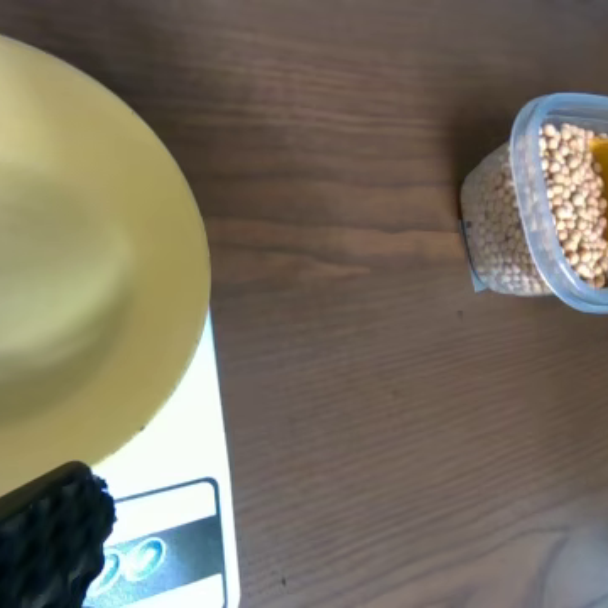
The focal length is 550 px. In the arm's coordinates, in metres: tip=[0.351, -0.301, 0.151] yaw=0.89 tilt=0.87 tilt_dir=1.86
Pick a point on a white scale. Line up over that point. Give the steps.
White scale: pixel (169, 548)
Going straight down, the gripper lands at: (168, 460)
Error right in the image ~ 0.005 m
Error up in the image ~ -0.032 m
Image right, in the arm's axes = (cos(yaw), sin(yaw)) = (cos(0.89), sin(0.89)) = (0.629, 0.777)
Image up, in the arm's axes = (-sin(yaw), cos(yaw)) = (-0.777, 0.629)
Move = error right * image right + error up * image up = 0.005 * (0.629, 0.777) + (-0.032) * (-0.777, 0.629) = (0.028, -0.016) m
Target = tip + move = (0.351, -0.301) + (0.028, -0.016) = (0.379, -0.317) m
Distance to move = sqrt(0.028**2 + (-0.016)**2) = 0.032 m
Lined up before the move (within 0.02 m)? 0.032 >= 0.02, so no
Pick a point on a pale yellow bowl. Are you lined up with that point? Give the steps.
Pale yellow bowl: pixel (19, 250)
Going straight down, the gripper lands at: (168, 460)
Error right in the image ~ -0.056 m
Error up in the image ~ 0.065 m
Image right, in the arm's axes = (cos(yaw), sin(yaw)) = (cos(0.89), sin(0.89)) = (0.629, 0.777)
Image up, in the arm's axes = (-sin(yaw), cos(yaw)) = (-0.777, 0.629)
Move = error right * image right + error up * image up = -0.056 * (0.629, 0.777) + 0.065 * (-0.777, 0.629) = (-0.086, -0.003) m
Target = tip + move = (0.351, -0.301) + (-0.086, -0.003) = (0.265, -0.304) m
Distance to move = sqrt((-0.086)**2 + (-0.003)**2) = 0.086 m
Lined up (within 0.02 m)? 0.086 >= 0.02, so no
